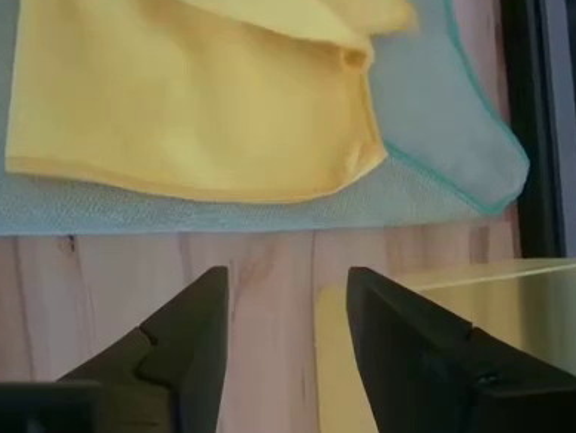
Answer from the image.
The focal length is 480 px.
Q1. From where the camera stands, is point (296,192) or point (464,248) closer?
A1. Point (296,192) is closest.

Q2. How far is point (215,122) away from point (250,83)?
A2. Estimated: 1.0 inches.

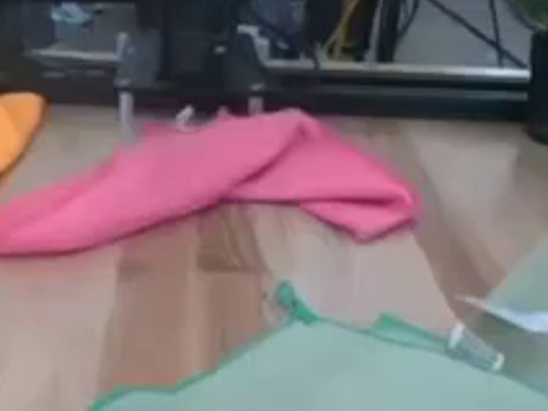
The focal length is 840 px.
Q3. From where the camera stands, is point (233,324) or point (99,73) closer?
A3. Point (233,324) is closest.

Q4. How far is point (55,391) away from point (233,324)?
A4. Estimated: 3.9 inches.

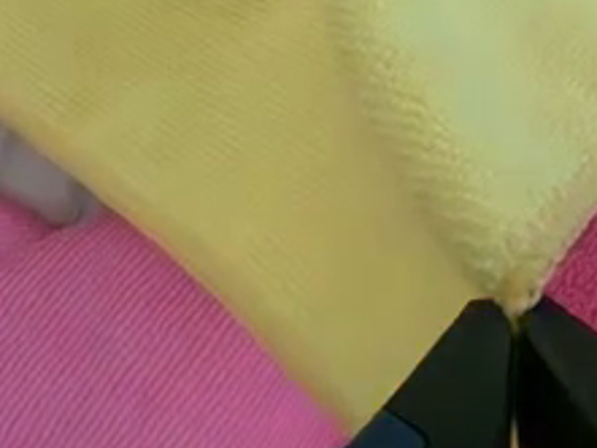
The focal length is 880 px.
Q5. From where the camera stands, is point (541,368) or point (87,422) closer?
A5. Point (541,368) is closest.

Q6. How far is point (179,101) away from point (112,357)?
A6. Estimated: 2.4 inches.

